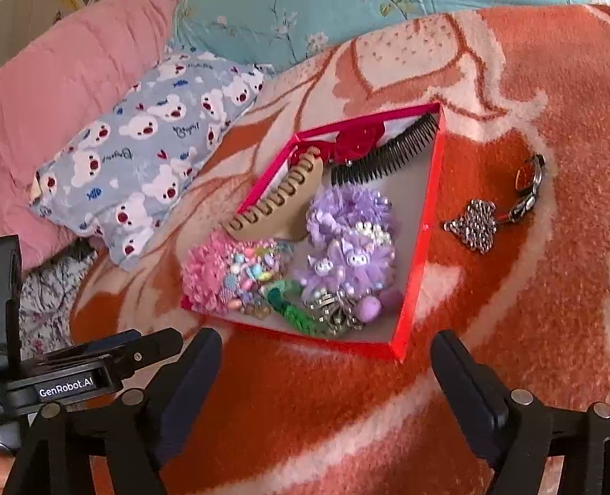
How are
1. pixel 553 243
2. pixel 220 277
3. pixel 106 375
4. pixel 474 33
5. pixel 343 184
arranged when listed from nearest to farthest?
1. pixel 106 375
2. pixel 553 243
3. pixel 220 277
4. pixel 343 184
5. pixel 474 33

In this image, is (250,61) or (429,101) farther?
(250,61)

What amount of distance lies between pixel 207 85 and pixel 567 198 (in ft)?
2.199

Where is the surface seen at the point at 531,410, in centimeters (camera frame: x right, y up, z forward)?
(5.7, -4.2, 5.8)

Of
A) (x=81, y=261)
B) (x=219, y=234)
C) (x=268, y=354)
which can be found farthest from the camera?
(x=81, y=261)

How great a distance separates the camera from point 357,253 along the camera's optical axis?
20.8 cm

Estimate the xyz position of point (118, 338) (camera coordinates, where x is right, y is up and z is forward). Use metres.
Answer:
(-0.174, -0.083, 0.250)

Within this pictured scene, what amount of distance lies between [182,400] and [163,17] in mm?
983

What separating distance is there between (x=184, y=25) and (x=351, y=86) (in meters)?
0.553

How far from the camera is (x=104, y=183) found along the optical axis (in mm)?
485

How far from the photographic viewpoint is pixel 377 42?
1.598 feet

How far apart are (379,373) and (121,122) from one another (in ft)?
1.993

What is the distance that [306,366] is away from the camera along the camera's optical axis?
0.215m

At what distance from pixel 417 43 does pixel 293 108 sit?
10.26 inches

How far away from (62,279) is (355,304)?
0.753m

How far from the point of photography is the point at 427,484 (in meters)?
0.117

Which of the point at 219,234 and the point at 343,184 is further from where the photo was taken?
the point at 343,184

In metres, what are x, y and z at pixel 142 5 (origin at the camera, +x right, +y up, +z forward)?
(-0.480, 0.688, 0.626)

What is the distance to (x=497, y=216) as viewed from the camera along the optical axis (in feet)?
0.745

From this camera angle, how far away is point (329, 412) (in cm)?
18.0

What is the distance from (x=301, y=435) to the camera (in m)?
0.175

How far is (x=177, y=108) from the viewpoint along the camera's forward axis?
55.8 centimetres

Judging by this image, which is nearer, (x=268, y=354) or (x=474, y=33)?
(x=268, y=354)
